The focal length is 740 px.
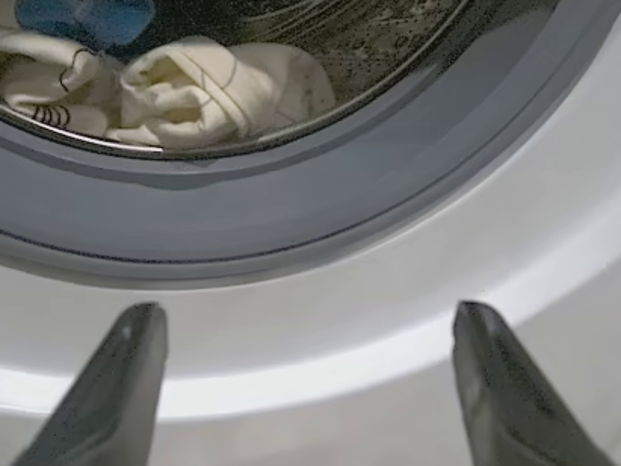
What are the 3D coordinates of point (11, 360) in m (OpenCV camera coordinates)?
(-0.143, 0.061, 0.351)

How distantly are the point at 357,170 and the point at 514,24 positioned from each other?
92mm

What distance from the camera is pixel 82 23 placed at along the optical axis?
1.117ft

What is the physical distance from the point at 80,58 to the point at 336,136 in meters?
0.13

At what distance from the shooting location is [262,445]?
1.319 ft

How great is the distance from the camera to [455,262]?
1.164 feet

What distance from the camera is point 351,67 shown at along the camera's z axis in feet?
1.27

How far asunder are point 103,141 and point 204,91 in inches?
2.26

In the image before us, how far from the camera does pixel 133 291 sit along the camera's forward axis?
33.9 centimetres

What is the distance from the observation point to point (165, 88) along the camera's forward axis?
1.182 feet

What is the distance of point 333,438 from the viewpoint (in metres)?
0.41

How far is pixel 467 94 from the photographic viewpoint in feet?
1.02

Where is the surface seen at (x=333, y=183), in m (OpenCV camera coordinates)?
(0.010, -0.022, 0.337)

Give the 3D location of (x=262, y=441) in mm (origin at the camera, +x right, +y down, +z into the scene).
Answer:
(-27, 113, 400)

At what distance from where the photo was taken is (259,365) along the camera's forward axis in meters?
0.38

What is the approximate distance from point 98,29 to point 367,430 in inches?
9.86
